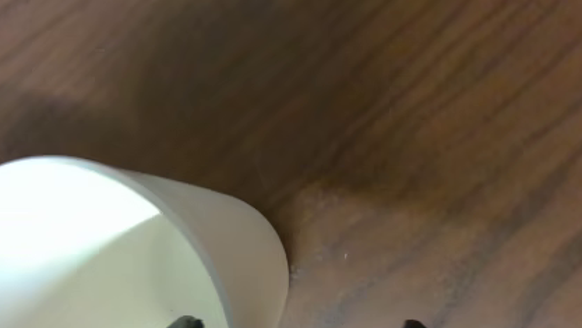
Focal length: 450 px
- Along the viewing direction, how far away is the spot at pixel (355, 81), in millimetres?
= 159
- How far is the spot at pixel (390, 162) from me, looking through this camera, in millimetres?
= 155
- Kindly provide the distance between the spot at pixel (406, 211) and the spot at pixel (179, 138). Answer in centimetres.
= 8.8
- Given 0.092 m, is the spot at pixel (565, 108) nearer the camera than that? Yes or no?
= No
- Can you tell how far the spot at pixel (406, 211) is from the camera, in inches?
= 6.0
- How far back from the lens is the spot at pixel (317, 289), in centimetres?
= 15.9
